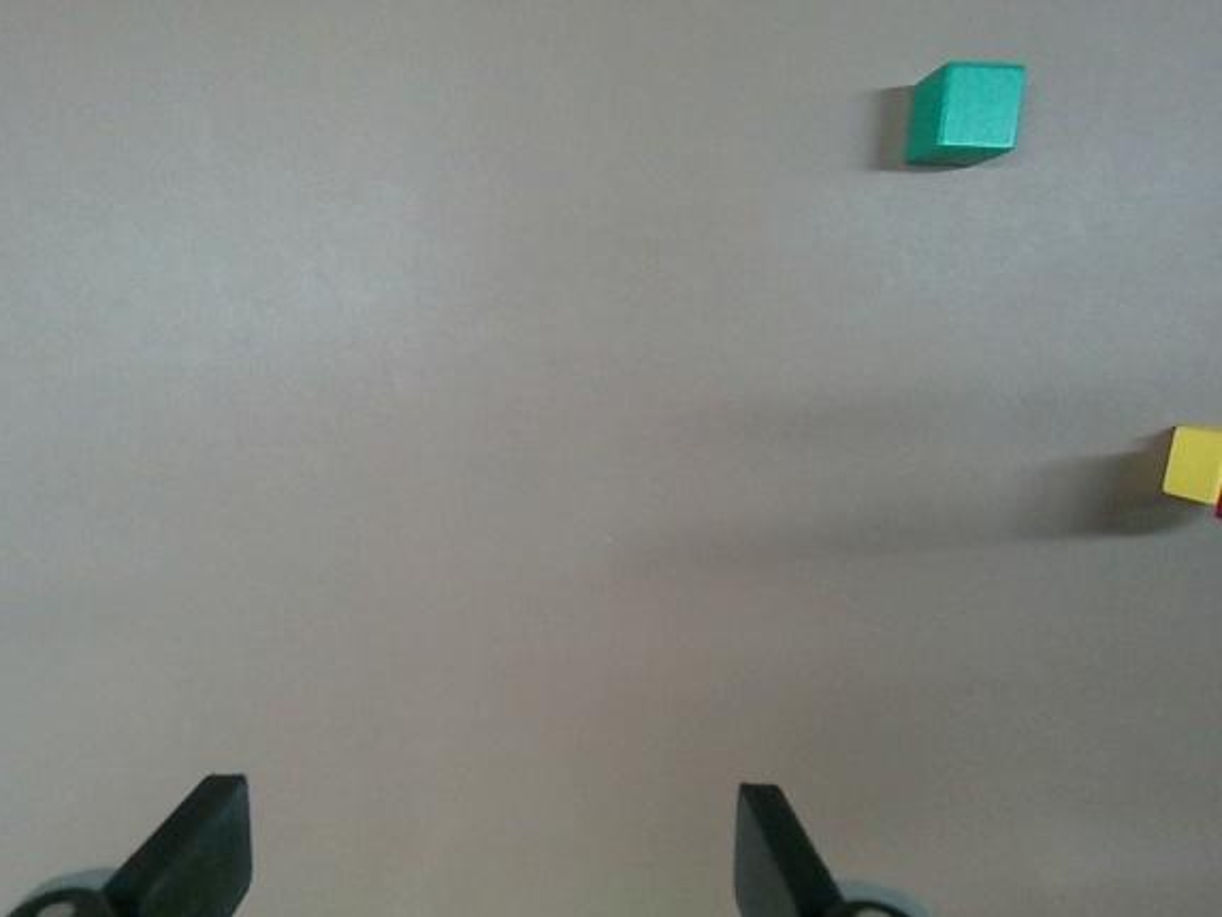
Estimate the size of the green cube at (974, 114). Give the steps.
True span ≈ 6.3 cm
Endpoints: (911, 112), (1017, 117)
Span in pixels = √((1017 - 911)² + (117 - 112)²) = 106 px
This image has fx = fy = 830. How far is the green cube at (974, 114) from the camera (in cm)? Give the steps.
Distance = focal length × true span / span in pixels = 830 × 6.3 / 106 = 49.3 cm
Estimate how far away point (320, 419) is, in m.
0.602
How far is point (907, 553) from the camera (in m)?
0.618
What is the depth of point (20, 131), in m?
0.559
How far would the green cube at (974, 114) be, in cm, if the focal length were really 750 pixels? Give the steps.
Distance = focal length × true span / span in pixels = 750 × 6.3 / 106 = 44.6 cm
